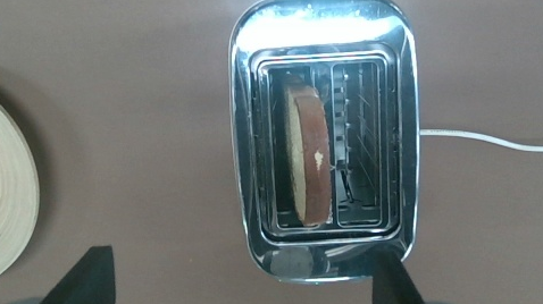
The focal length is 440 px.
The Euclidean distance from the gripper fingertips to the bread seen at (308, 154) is 15.2 cm.
